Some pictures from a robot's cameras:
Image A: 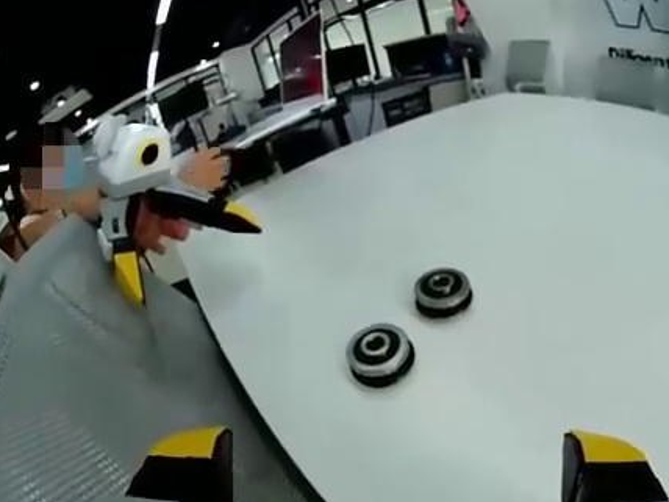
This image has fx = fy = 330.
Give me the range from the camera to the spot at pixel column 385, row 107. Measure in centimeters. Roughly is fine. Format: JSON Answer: {"estimate_cm": 214}
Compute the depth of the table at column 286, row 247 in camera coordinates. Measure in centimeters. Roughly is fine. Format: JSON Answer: {"estimate_cm": 40}
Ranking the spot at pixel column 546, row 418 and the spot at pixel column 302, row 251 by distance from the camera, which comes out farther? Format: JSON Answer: {"estimate": "spot at pixel column 302, row 251"}
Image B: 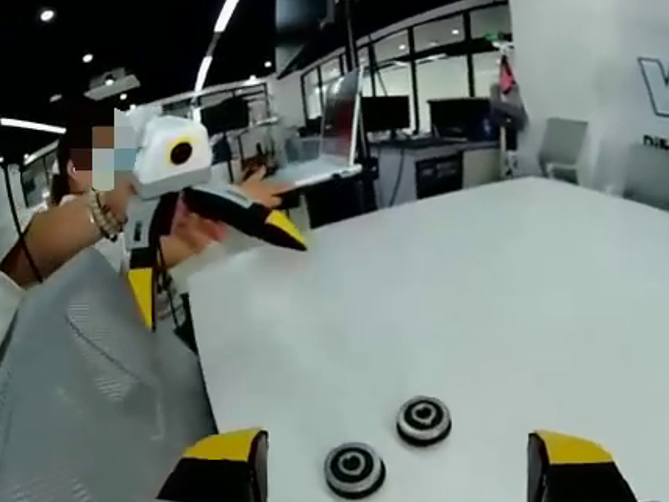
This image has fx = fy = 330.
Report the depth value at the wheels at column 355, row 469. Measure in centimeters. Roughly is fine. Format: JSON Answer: {"estimate_cm": 19}
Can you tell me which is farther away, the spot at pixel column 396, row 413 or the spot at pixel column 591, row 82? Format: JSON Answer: {"estimate": "spot at pixel column 591, row 82"}
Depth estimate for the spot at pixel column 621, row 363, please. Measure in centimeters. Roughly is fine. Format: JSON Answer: {"estimate_cm": 23}
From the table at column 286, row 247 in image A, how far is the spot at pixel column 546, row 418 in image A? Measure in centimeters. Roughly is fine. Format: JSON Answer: {"estimate_cm": 33}
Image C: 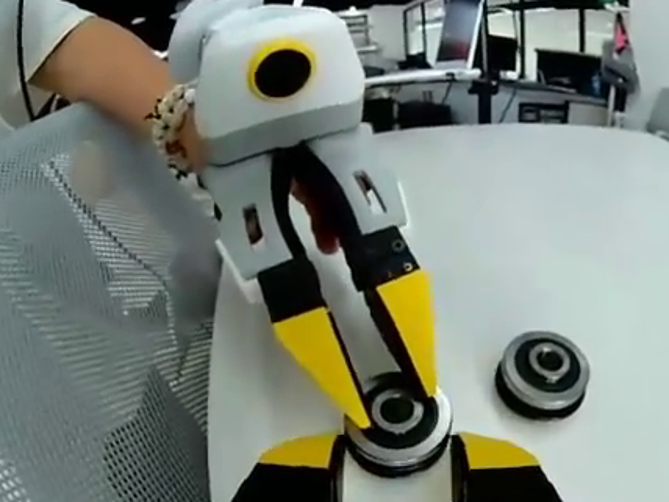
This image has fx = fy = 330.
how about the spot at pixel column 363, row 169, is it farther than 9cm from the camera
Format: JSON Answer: {"estimate": true}
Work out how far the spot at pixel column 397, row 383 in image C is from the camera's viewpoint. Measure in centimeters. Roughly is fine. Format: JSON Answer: {"estimate_cm": 12}
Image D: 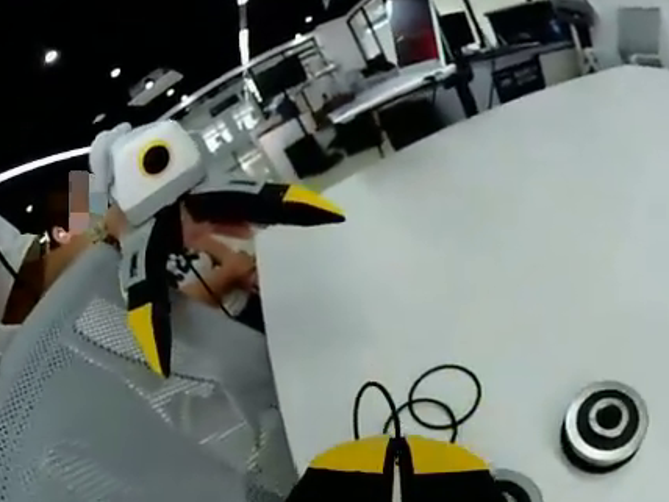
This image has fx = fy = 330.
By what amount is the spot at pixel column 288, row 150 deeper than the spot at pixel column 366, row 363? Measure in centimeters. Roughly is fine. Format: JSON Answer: {"estimate_cm": 367}
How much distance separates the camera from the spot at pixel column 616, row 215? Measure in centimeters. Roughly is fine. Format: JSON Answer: {"estimate_cm": 21}
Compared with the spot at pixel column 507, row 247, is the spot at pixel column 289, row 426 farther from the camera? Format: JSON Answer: {"estimate": false}
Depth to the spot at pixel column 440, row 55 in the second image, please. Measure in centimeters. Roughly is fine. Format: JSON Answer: {"estimate_cm": 346}
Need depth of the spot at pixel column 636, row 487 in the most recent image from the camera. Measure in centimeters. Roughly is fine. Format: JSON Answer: {"estimate_cm": 7}
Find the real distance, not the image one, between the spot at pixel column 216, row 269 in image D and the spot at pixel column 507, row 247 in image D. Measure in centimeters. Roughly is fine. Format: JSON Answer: {"estimate_cm": 78}
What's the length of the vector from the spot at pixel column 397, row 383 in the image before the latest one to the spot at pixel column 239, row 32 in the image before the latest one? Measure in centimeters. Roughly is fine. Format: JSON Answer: {"estimate_cm": 15}
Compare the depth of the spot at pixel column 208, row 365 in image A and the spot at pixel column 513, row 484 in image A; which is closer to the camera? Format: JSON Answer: {"estimate": "spot at pixel column 513, row 484 in image A"}
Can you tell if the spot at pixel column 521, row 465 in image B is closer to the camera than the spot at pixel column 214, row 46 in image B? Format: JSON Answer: {"estimate": true}
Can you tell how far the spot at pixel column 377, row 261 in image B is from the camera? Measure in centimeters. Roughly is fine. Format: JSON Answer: {"estimate_cm": 54}
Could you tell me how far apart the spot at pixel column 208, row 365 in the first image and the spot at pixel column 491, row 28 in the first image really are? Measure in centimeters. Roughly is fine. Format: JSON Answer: {"estimate_cm": 278}
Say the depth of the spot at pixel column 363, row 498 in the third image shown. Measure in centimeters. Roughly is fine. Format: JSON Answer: {"estimate_cm": 10}
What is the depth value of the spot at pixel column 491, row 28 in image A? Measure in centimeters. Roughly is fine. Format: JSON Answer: {"estimate_cm": 193}
